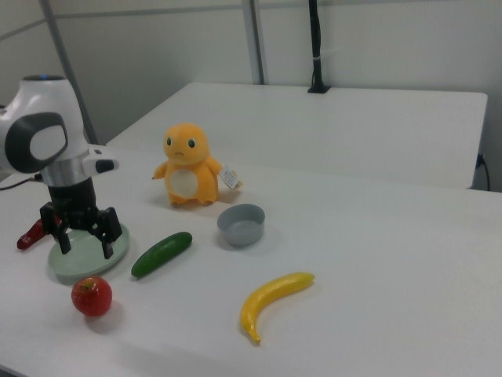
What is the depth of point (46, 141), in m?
0.721
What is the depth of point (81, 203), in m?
0.847
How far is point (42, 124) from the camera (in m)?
0.714
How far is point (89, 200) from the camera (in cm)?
86.0
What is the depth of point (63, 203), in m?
0.838
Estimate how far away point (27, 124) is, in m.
0.697
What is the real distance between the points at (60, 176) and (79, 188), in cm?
4.3
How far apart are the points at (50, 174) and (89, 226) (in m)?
0.123
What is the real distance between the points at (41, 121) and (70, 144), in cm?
8.5
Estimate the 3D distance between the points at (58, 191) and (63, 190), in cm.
0.9
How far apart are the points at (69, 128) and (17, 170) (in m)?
0.113
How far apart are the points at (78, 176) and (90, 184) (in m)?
0.043
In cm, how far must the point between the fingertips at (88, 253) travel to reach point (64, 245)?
4.8
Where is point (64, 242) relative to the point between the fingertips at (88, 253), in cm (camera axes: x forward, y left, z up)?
-0.3, 4.5, 2.2
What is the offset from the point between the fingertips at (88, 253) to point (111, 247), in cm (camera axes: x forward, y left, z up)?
-2.3, -5.3, 1.4
